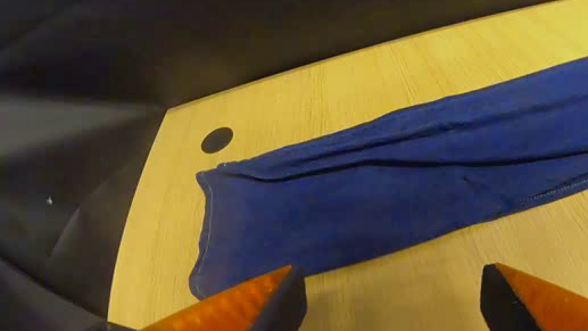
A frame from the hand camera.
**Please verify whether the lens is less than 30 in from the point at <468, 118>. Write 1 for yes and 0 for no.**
1

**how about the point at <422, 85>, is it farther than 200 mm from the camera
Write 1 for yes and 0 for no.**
1

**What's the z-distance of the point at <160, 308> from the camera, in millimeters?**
359

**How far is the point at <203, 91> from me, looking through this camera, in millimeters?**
614

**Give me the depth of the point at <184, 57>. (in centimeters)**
52.5

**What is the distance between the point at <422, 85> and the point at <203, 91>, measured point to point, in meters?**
0.367

